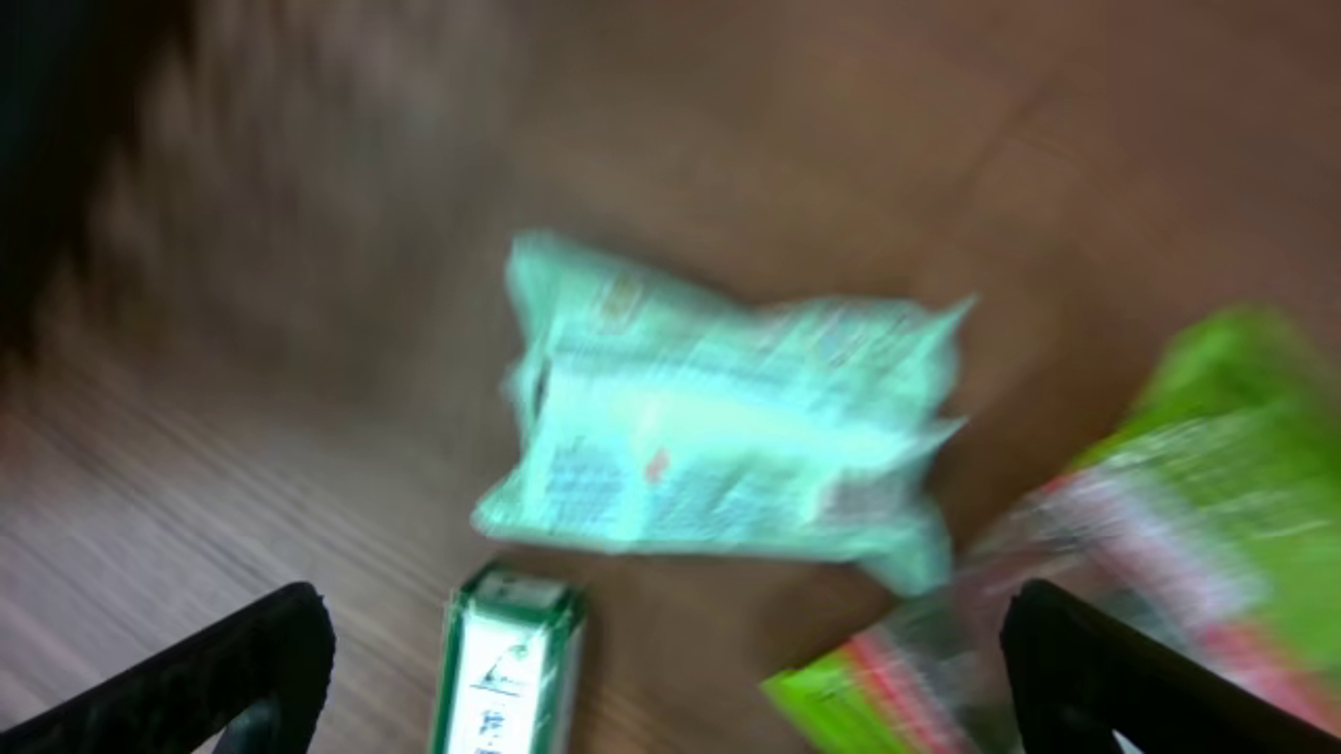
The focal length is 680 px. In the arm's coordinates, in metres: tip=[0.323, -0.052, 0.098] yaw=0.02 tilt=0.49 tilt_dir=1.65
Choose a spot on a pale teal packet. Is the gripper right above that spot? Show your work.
Pale teal packet: at (734, 430)
Going straight down, the gripper lands at: (679, 516)
Offset right in the image ≈ 0.014 m
Offset up in the image ≈ 0.024 m
Image right, in the arm's axes = (cos(yaw), sin(yaw)) = (cos(0.02), sin(0.02)) = (1.000, 0.020)
Image up, in the arm's axes = (-sin(yaw), cos(yaw)) = (-0.020, 1.000)
Move = offset right * image right + offset up * image up = 0.014 * (1.000, 0.020) + 0.024 * (-0.020, 1.000) = (0.014, 0.024) m
New position = tip + move = (0.323, -0.052) + (0.014, 0.024) = (0.337, -0.028) m
Distance to move = sqrt(0.014^2 + 0.024^2) = 0.028 m
Lined up (within 0.02 m)? 0.028 >= 0.02, so no
